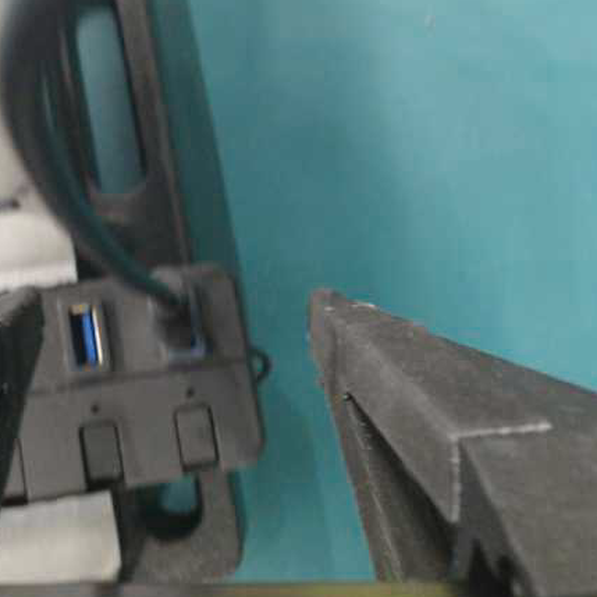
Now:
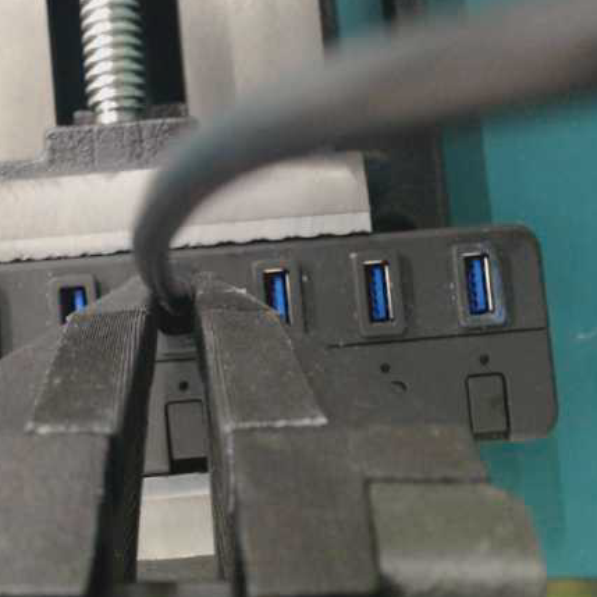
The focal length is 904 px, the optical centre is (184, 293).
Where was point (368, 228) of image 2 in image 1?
[73, 278]
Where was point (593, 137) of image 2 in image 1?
[329, 192]
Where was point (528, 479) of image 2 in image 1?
[294, 519]
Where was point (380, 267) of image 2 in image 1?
[88, 314]
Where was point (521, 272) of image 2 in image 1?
[220, 308]
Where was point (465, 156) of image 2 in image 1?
[212, 217]
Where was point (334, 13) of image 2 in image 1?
[81, 94]
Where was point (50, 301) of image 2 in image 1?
out of view
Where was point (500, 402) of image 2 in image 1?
[208, 433]
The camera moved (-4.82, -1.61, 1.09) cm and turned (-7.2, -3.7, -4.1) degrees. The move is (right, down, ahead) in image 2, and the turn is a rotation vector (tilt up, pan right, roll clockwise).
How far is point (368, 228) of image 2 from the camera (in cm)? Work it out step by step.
Match in image 1: (73, 278)
Lens distortion: small
Corrected for the turn = (73, 278) rotated by (7.2, 3.7, 4.1) degrees = (136, 158)
Disparity in x = 136 − 368 = -232 px
Pixels from centre = 136 − 184 = -48 px
Depth = (focal length × move right − pixels from centre × move ahead) ÷ disparity = (904 × (-4.82) − (-48) × 1.09) ÷ (-232) = (-4357.28 − (-52.32)) ÷ (-232) = -4304.96 ÷ (-232) = 18.6 cm
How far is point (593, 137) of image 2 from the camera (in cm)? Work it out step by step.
Match in image 1: (329, 192)
Lens distortion: small
Corrected for the turn = (329, 192) rotated by (7.2, 3.7, 4.1) degrees = (405, 86)
Disparity in x = 405 − 593 = -188 px
Pixels from centre = 405 − 184 = 221 px
Depth = (focal length × move right − pixels from centre × move ahead) ÷ disparity = (904 × (-4.82) − 221 × 1.09) ÷ (-188) = (-4357.28 − 240.89) ÷ (-188) = -4598.17 ÷ (-188) = 24.5 cm
